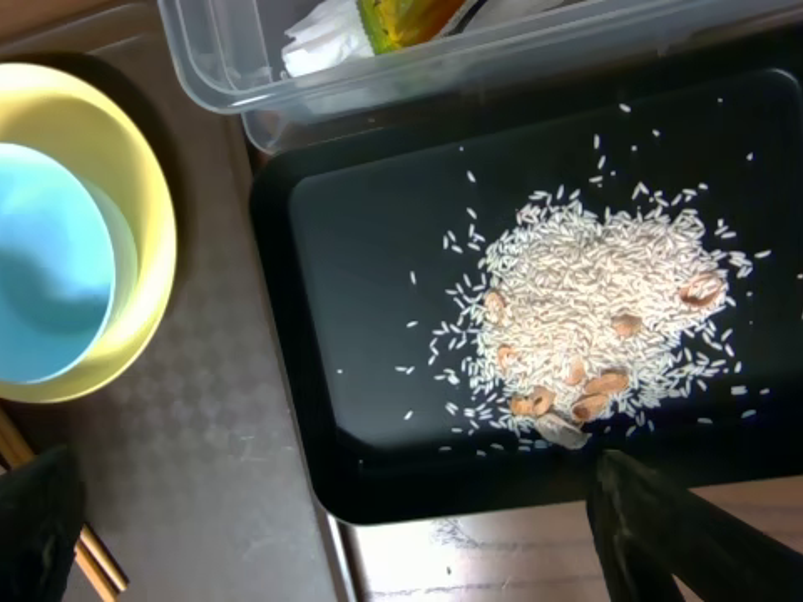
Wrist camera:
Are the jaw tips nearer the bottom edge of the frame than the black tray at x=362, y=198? Yes.
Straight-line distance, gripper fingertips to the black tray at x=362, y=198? 209 mm.
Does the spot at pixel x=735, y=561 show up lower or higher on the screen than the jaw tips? Lower.
